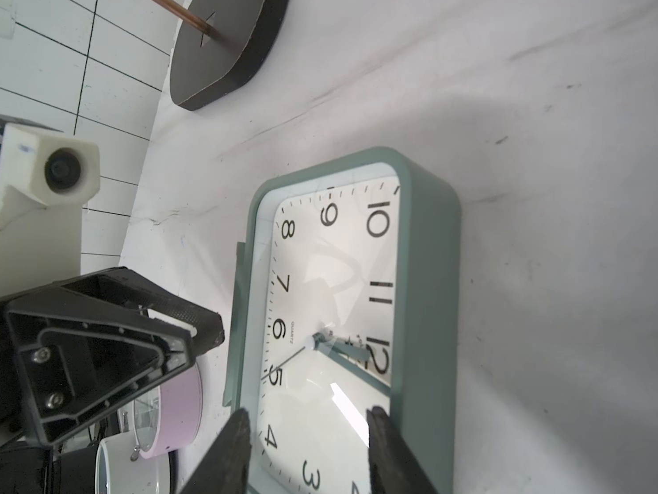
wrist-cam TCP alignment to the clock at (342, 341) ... 0.5 inches to the right; 0.1 inches up
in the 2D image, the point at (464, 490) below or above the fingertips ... below
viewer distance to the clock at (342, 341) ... 4.9 inches
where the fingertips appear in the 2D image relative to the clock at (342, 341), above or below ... below
